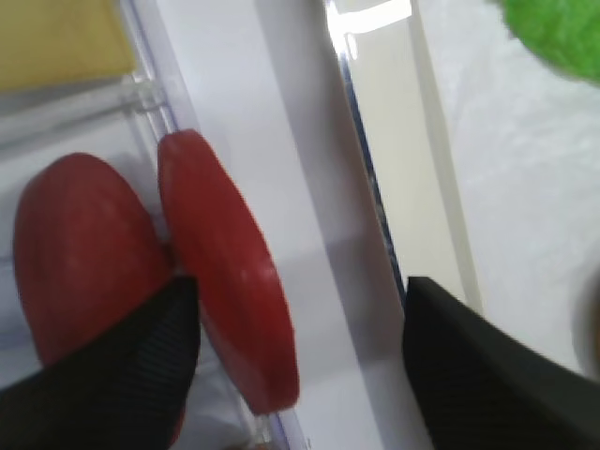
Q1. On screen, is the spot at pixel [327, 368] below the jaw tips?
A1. yes

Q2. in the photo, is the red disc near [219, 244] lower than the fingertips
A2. no

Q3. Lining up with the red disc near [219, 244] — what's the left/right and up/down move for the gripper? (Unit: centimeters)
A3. 2.0 cm left / 2.2 cm up

